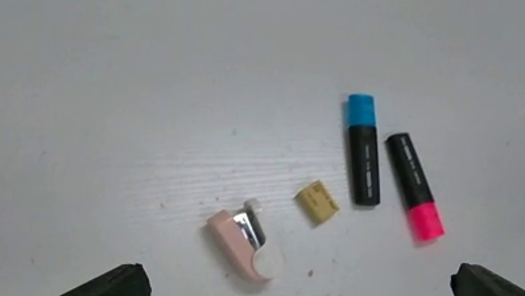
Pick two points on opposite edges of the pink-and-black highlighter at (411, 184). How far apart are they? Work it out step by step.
Physical span ≈ 10.7 cm
Opposite edges: (394, 134), (432, 241)
Span in pixels = sqrt((432 - 394)^2 + (241 - 134)^2) = 114 px
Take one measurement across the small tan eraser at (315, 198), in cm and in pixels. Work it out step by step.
Physical span ≈ 3.4 cm
Opposite edges: (306, 186), (329, 219)
Span in pixels = sqrt((329 - 306)^2 + (219 - 186)^2) = 40 px
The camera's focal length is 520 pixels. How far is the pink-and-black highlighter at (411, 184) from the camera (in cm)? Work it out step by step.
Depth = focal length * physical span / span in pixels = 520 * 10.7 / 114 = 48.8 cm
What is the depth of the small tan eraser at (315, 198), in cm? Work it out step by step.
Depth = focal length * physical span / span in pixels = 520 * 3.4 / 40 = 44.2 cm
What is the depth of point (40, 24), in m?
0.399
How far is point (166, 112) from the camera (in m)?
0.420
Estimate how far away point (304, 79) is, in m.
0.478
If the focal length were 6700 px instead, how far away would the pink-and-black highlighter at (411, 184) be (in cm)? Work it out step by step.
Depth = focal length * physical span / span in pixels = 6700 * 10.7 / 114 = 628.9 cm
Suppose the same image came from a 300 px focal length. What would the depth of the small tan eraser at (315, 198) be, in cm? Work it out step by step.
Depth = focal length * physical span / span in pixels = 300 * 3.4 / 40 = 25.5 cm
